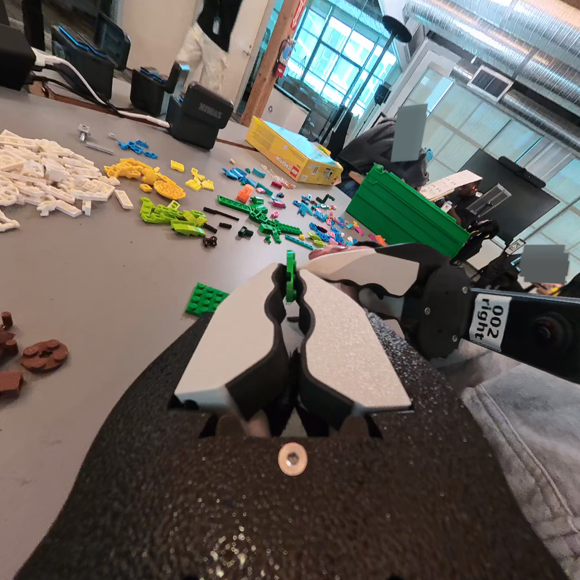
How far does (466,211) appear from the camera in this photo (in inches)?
99.45

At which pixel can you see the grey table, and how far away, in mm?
[94,282], 161 mm

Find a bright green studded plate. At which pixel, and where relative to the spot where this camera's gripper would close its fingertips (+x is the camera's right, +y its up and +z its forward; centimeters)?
(205, 298), offset (-6.8, -1.7, 5.2)

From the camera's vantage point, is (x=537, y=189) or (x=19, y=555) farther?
(x=537, y=189)

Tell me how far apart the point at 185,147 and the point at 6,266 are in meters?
0.339

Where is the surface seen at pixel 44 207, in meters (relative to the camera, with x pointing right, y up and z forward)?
(-0.175, 0.059, 0.174)

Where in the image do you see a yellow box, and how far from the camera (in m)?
(291, 153), 0.595 m

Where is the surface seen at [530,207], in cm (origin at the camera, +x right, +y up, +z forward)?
(432.0, 148.0, 437.5)

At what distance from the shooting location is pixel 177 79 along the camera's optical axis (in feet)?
1.303

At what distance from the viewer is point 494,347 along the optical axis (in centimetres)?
17.5

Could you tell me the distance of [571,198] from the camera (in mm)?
4830

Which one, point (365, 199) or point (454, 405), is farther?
point (365, 199)

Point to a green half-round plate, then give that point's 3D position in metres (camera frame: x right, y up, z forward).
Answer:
(290, 276), at (0.000, 0.007, 0.127)

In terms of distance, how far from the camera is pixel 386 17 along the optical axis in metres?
2.653

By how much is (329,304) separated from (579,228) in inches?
296.17

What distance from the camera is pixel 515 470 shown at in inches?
6.04

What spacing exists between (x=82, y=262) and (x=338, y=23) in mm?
6918

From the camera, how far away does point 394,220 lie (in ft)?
2.011

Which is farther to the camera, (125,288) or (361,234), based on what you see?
(361,234)

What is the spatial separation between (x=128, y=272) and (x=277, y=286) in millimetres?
133

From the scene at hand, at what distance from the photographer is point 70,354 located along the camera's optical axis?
0.127 meters
